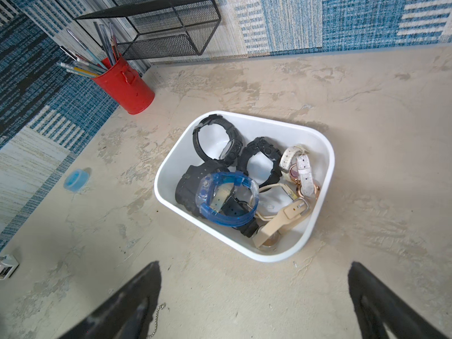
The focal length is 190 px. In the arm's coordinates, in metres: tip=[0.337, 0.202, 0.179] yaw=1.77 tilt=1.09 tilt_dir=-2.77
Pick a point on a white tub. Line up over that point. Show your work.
White tub: pixel (285, 134)
Spot straight below the gripper: (299, 295)
Offset right in the picture: about 0.011 m (measured in the arm's xy plane; from this camera angle, the point appears left of the landing spot)
Offset up in the picture: about 0.185 m
Picture right, in the arm's axes = (cos(yaw), sin(yaw)) = (cos(1.77), sin(1.77)) = (-0.198, 0.980)
Picture up, in the arm's axes = (-sin(yaw), cos(yaw)) = (-0.980, -0.198)
Move = offset right * picture right + offset up * picture up = 0.011 * (-0.198, 0.980) + 0.185 * (-0.980, -0.198) = (-0.183, -0.026) m
New position = tip + move = (0.337, 0.202) + (-0.183, -0.026) = (0.154, 0.176) m
Length of the move = sqrt((-0.183)^2 + (-0.026)^2) = 0.185 m
Lined up to begin with (within 0.02 m)? 0.185 >= 0.02, so no
